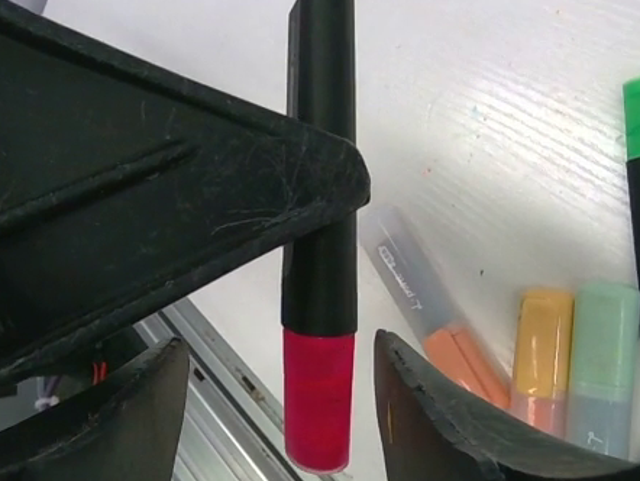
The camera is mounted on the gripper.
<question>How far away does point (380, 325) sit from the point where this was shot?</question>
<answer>Roughly 30.1 centimeters from the viewpoint.</answer>
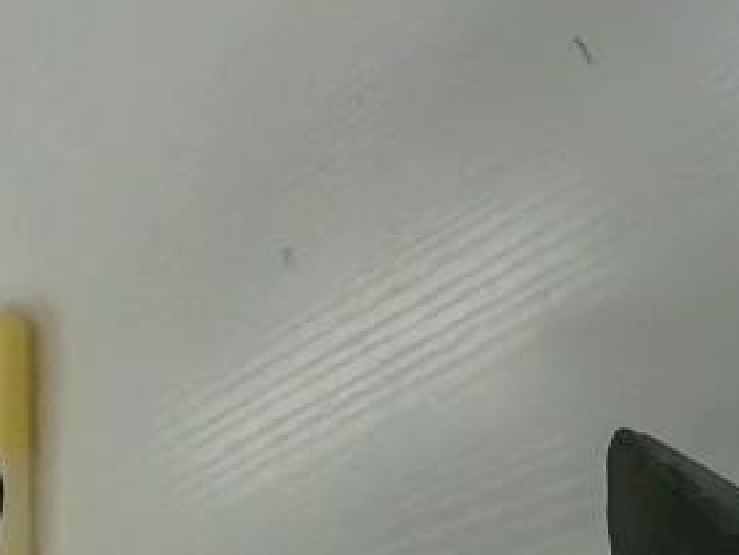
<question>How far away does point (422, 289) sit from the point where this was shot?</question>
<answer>Roughly 26.4 centimeters from the viewpoint.</answer>
